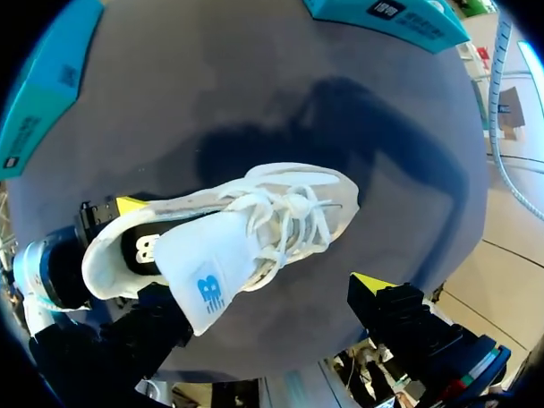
depth of the shoe near (x=278, y=212)
No need to be exact. Reply in plain English.
=> 133 mm or so.
How much farther from the camera is point (x=356, y=209) than point (x=370, y=282)? No need to be exact. Reply in plain English.
=> 94 mm behind.
Of point (x=354, y=167) and point (x=141, y=193), which lies nearer to the camera? Reply in plain English.
=> Point (x=141, y=193) sits closer.
Point (x=125, y=178) — depth? No need to be exact. Reply in plain English.
=> Point (x=125, y=178) sits about 189 mm away.
